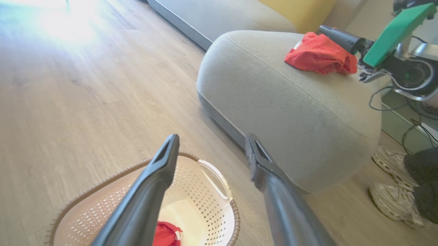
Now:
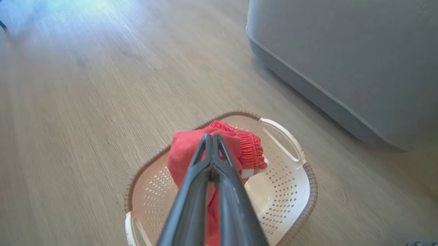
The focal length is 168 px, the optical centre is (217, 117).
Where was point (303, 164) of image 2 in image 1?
[230, 201]
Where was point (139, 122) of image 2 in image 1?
[74, 154]
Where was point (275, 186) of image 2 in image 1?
[209, 224]
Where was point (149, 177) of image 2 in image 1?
[77, 214]
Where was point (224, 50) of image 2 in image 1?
[176, 96]
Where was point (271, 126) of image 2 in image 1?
[207, 167]
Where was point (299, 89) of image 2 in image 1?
[235, 138]
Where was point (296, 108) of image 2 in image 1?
[232, 153]
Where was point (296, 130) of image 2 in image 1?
[230, 173]
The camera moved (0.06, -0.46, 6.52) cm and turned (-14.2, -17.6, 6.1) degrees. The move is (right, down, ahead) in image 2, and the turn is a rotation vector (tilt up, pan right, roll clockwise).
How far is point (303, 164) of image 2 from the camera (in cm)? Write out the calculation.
In image 1: (230, 201)
Lens distortion: small
Without the rotation = (230, 201) rotated by (14.2, 17.6, -6.1) degrees = (288, 154)
Shift in x = 288 - 303 = -15 px
Pixels from centre = 288 - 217 = 71 px
Depth = (focal length * move right - pixels from centre * move ahead) / shift = (168 * 0.06 - 71 * 6.52) / (-15) = (10.08 - 462.92) / (-15) = -452.84 / (-15) = 30.2 cm
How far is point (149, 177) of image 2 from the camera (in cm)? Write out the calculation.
In image 1: (77, 214)
Lens distortion: too large to triangulate
Depth: about 30.1 cm
